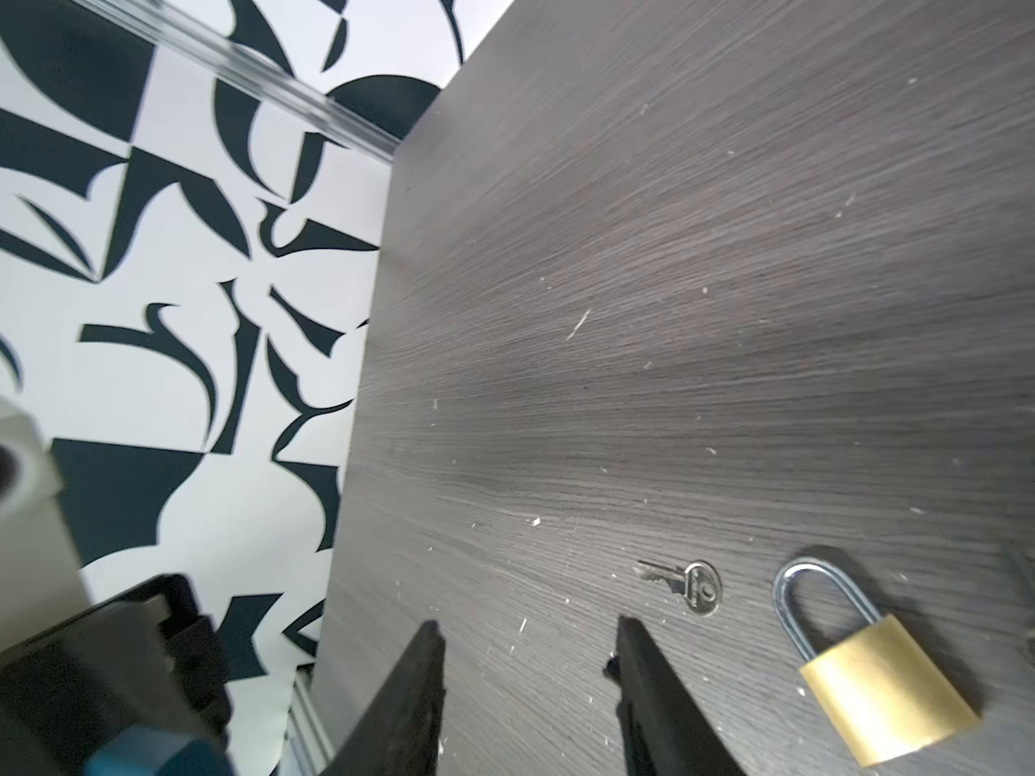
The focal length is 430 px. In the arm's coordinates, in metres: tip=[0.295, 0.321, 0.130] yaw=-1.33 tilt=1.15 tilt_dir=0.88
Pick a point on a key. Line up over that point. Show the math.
Key: pixel (695, 583)
Spot straight below the gripper: (772, 608)
Gap right in the picture ≈ -0.030 m
Gap up in the picture ≈ 0.006 m
Picture right, in the arm's axes = (cos(yaw), sin(yaw)) = (cos(-1.33), sin(-1.33)) = (0.238, -0.971)
Picture up, in the arm's axes = (-sin(yaw), cos(yaw)) = (0.971, 0.238)
Move = gap right × picture right + gap up × picture up = -0.030 × (0.238, -0.971) + 0.006 × (0.971, 0.238) = (-0.001, 0.031) m
Target = tip + move = (0.295, 0.321) + (-0.001, 0.031) = (0.294, 0.352) m
Distance to move = √((-0.001)² + 0.031²) = 0.031 m
Lined up before moving (within 0.02 m)? 0.031 ≥ 0.02, so no
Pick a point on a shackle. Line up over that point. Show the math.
Shackle: pixel (802, 564)
Spot straight below the gripper: (772, 608)
Gap right in the picture ≈ 0.014 m
Gap up in the picture ≈ 0.014 m
Picture right, in the arm's axes = (cos(yaw), sin(yaw)) = (cos(-1.33), sin(-1.33)) = (0.238, -0.971)
Picture up, in the arm's axes = (-sin(yaw), cos(yaw)) = (0.971, 0.238)
Move = gap right × picture right + gap up × picture up = 0.014 × (0.238, -0.971) + 0.014 × (0.971, 0.238) = (0.017, -0.010) m
Target = tip + move = (0.295, 0.321) + (0.017, -0.010) = (0.312, 0.311) m
Distance to move = √(0.017² + (-0.010)²) = 0.01972 m
Lined up before moving (within 0.02 m)? 0.01972 < 0.02, so yes
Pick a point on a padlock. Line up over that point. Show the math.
Padlock: pixel (889, 699)
Spot straight below the gripper: (772, 608)
Gap right in the picture ≈ 0.032 m
Gap up in the picture ≈ -0.020 m
Picture right, in the arm's axes = (cos(yaw), sin(yaw)) = (cos(-1.33), sin(-1.33)) = (0.238, -0.971)
Picture up, in the arm's axes = (-sin(yaw), cos(yaw)) = (0.971, 0.238)
Move = gap right × picture right + gap up × picture up = 0.032 × (0.238, -0.971) + (-0.020) × (0.971, 0.238) = (-0.012, -0.036) m
Target = tip + move = (0.295, 0.321) + (-0.012, -0.036) = (0.283, 0.285) m
Distance to move = √((-0.012)² + (-0.036)²) = 0.038 m
Lined up before moving (within 0.02 m)? 0.038 ≥ 0.02, so no
